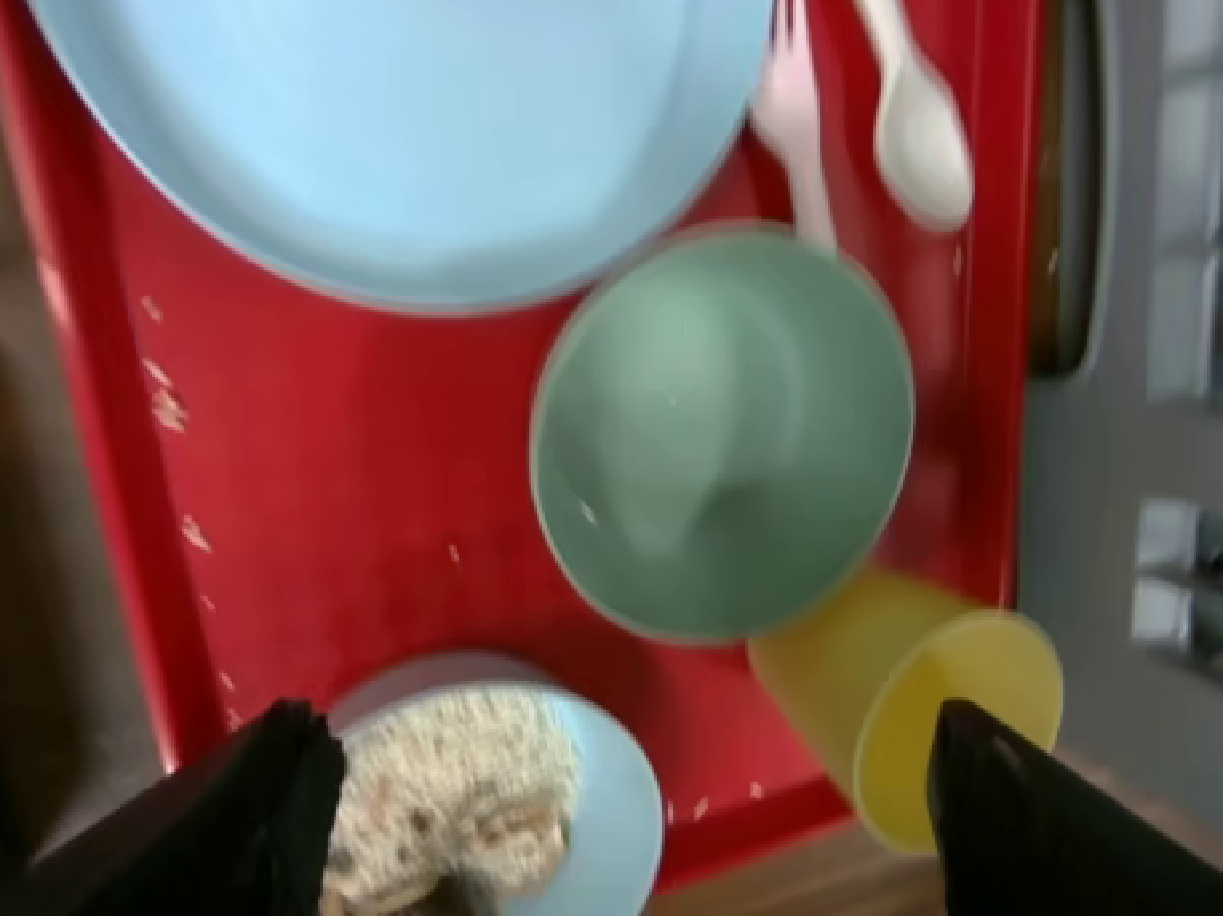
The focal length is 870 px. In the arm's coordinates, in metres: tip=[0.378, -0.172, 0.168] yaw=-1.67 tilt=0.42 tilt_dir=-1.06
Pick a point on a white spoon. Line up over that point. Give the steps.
White spoon: pixel (919, 132)
Going straight down, the gripper lands at: (425, 426)
Gap right in the picture ≈ 0.162 m
Gap up in the picture ≈ 0.092 m
Picture right, in the arm's axes = (cos(yaw), sin(yaw)) = (cos(-1.67), sin(-1.67)) = (-0.099, -0.995)
Picture up, in the arm's axes = (-sin(yaw), cos(yaw)) = (0.995, -0.099)
Move = gap right * picture right + gap up * picture up = 0.162 * (-0.099, -0.995) + 0.092 * (0.995, -0.099) = (0.076, -0.170) m
Goal = tip + move = (0.378, -0.172) + (0.076, -0.170) = (0.454, -0.342) m
Length of the move = sqrt(0.076^2 + (-0.170)^2) = 0.186 m
Lined up before moving (within 0.02 m)? 0.186 >= 0.02, so no
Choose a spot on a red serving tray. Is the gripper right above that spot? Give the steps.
Red serving tray: pixel (340, 471)
Going straight down, the gripper lands at: (425, 426)
Gap right in the picture ≈ -0.025 m
Gap up in the picture ≈ -0.012 m
Picture right, in the arm's axes = (cos(yaw), sin(yaw)) = (cos(-1.67), sin(-1.67)) = (-0.099, -0.995)
Picture up, in the arm's axes = (-sin(yaw), cos(yaw)) = (0.995, -0.099)
Move = gap right * picture right + gap up * picture up = -0.025 * (-0.099, -0.995) + (-0.012) * (0.995, -0.099) = (-0.009, 0.026) m
Goal = tip + move = (0.378, -0.172) + (-0.009, 0.026) = (0.369, -0.146) m
Length of the move = sqrt((-0.009)^2 + 0.026^2) = 0.028 m
Lined up (within 0.02 m)? 0.028 >= 0.02, so no
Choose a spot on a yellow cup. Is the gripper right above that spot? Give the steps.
Yellow cup: pixel (903, 647)
Going straight down, the gripper lands at: (425, 426)
Gap right in the picture ≈ 0.117 m
Gap up in the picture ≈ -0.053 m
Picture right, in the arm's axes = (cos(yaw), sin(yaw)) = (cos(-1.67), sin(-1.67)) = (-0.099, -0.995)
Picture up, in the arm's axes = (-sin(yaw), cos(yaw)) = (0.995, -0.099)
Move = gap right * picture right + gap up * picture up = 0.117 * (-0.099, -0.995) + (-0.053) * (0.995, -0.099) = (-0.064, -0.111) m
Goal = tip + move = (0.378, -0.172) + (-0.064, -0.111) = (0.314, -0.283) m
Length of the move = sqrt((-0.064)^2 + (-0.111)^2) = 0.128 m
Lined up (within 0.02 m)? 0.128 >= 0.02, so no
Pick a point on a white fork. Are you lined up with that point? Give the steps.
White fork: pixel (783, 110)
Going straight down, the gripper lands at: (425, 426)
Gap right in the picture ≈ 0.111 m
Gap up in the picture ≈ 0.095 m
Picture right, in the arm's axes = (cos(yaw), sin(yaw)) = (cos(-1.67), sin(-1.67)) = (-0.099, -0.995)
Picture up, in the arm's axes = (-sin(yaw), cos(yaw)) = (0.995, -0.099)
Move = gap right * picture right + gap up * picture up = 0.111 * (-0.099, -0.995) + 0.095 * (0.995, -0.099) = (0.084, -0.120) m
Goal = tip + move = (0.378, -0.172) + (0.084, -0.120) = (0.462, -0.292) m
Length of the move = sqrt(0.084^2 + (-0.120)^2) = 0.146 m
Lined up (within 0.02 m)? 0.146 >= 0.02, so no
